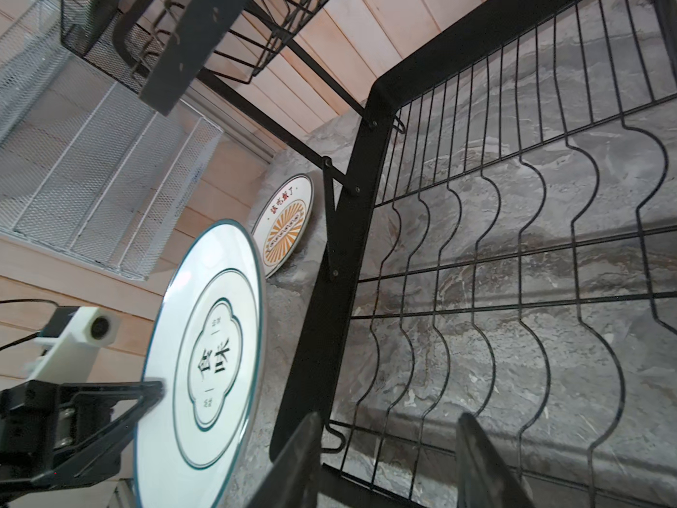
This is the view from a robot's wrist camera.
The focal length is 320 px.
Prompt: What up/down adjustment of the end effector, in its own frame, centers it on the black dish rack at (561, 163)? (Unit: metres) Reply in plain English.
Response: A correction of 0.027 metres up.

Prompt: need to line the fingers up with the black dish rack at (561, 163), which way, left or right? Reply in plain English.
Response: Looks like right.

Prompt: Distance from the jaw tips to the black dish rack at (561, 163) along the approach axis? (Unit: metres) Reply in plain English.
Response: It's 0.199 metres.

